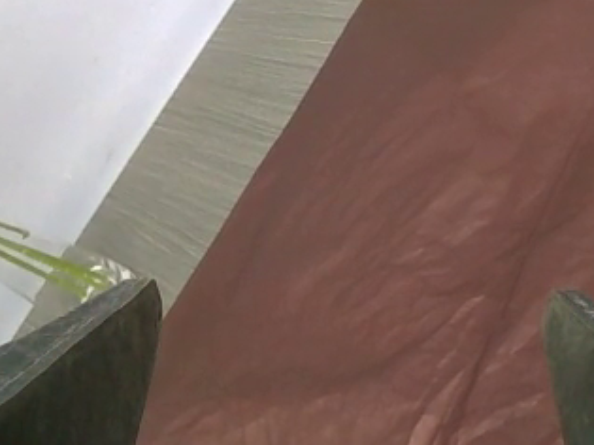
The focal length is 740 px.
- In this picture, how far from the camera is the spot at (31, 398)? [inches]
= 3.8
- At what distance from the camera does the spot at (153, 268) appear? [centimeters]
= 64.5
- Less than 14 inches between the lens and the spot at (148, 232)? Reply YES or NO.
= NO.
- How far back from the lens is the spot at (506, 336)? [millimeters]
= 416
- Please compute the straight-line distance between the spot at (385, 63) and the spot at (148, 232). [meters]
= 0.259
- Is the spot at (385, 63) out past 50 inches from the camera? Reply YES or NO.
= NO.
